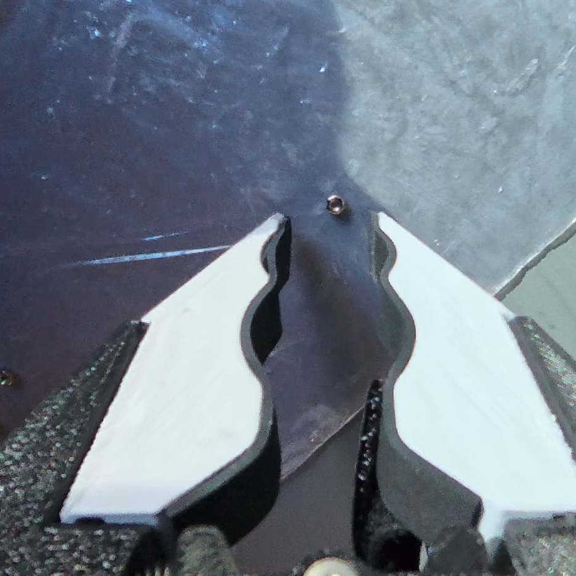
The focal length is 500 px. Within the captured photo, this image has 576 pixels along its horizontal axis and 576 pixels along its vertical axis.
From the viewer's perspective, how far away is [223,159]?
15.5 centimetres

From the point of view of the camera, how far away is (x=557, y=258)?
155 mm

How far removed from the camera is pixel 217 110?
5.89 inches

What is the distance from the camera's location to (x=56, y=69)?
150 mm

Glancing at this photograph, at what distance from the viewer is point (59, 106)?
15.5 centimetres

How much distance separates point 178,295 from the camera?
103 millimetres

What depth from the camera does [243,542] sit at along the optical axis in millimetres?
215

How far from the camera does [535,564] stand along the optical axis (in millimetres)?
56

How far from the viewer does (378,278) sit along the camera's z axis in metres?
0.128
